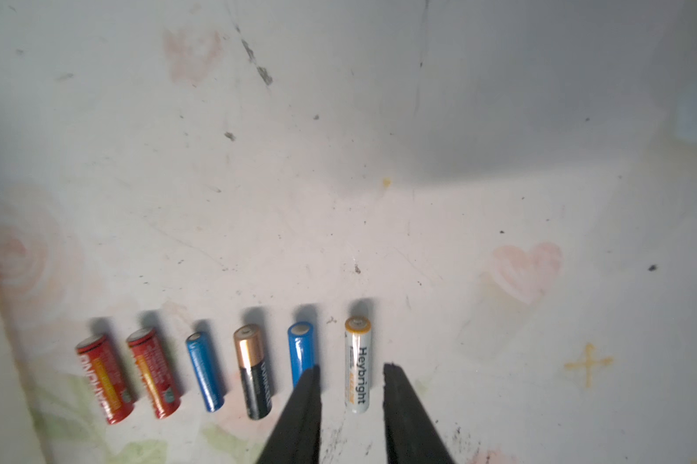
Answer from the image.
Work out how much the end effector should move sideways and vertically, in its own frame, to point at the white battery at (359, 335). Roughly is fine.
right 1 cm and down 4 cm

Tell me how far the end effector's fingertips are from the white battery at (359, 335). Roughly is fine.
~6 cm

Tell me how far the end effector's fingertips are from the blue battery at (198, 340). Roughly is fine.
~11 cm

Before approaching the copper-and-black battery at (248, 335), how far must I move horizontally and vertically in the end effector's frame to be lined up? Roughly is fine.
left 5 cm and down 4 cm

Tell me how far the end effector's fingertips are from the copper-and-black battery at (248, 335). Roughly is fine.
~8 cm

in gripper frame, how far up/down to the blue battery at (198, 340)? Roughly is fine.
down 5 cm

